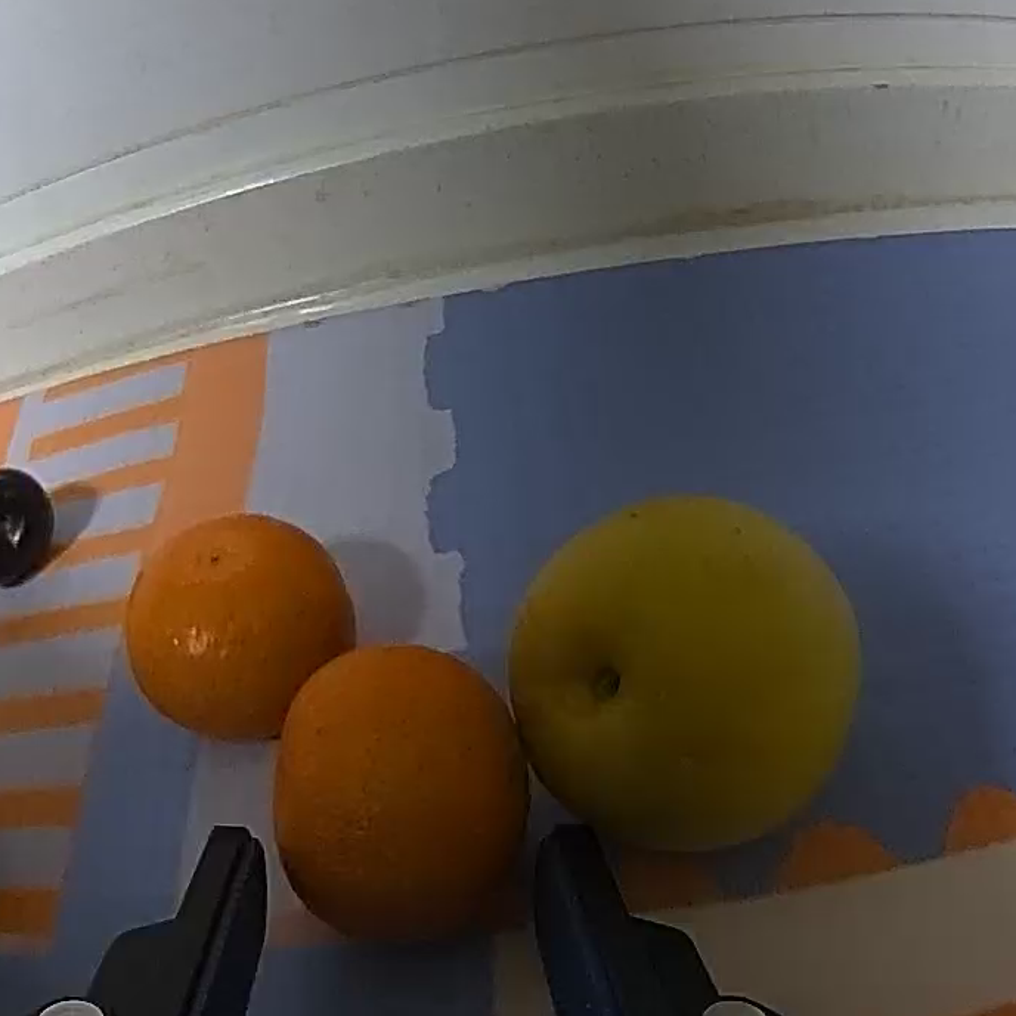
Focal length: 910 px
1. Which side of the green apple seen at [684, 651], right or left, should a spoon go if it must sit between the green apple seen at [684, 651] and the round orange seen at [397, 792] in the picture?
left
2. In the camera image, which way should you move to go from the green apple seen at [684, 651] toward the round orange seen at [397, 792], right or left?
left
